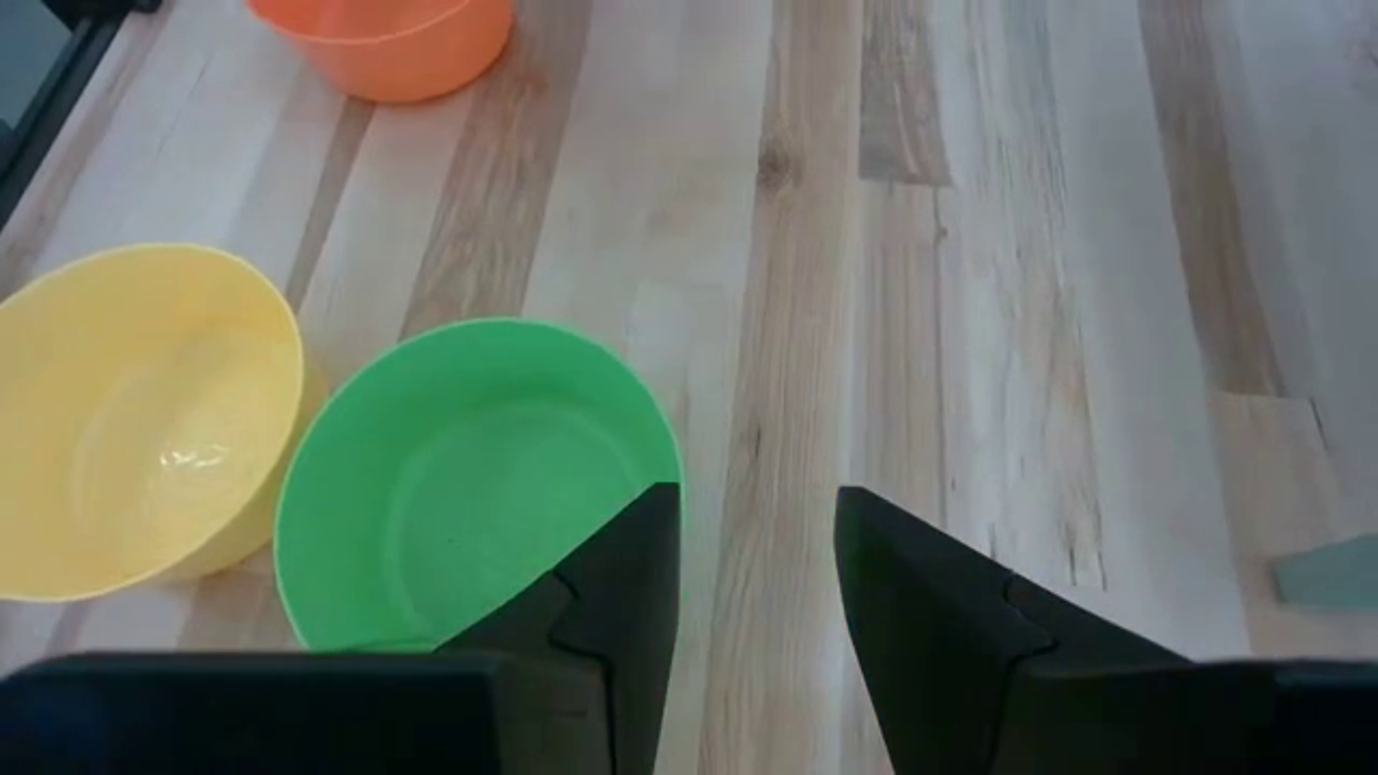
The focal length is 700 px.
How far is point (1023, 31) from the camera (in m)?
0.332
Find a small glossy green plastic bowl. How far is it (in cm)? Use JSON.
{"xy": [489, 440], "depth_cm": 25.7}
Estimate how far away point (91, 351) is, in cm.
25.3
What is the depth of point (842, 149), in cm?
30.7
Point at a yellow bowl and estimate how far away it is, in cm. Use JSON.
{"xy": [160, 384], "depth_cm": 26.8}
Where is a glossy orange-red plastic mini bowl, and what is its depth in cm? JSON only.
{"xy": [399, 50], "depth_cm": 28.3}
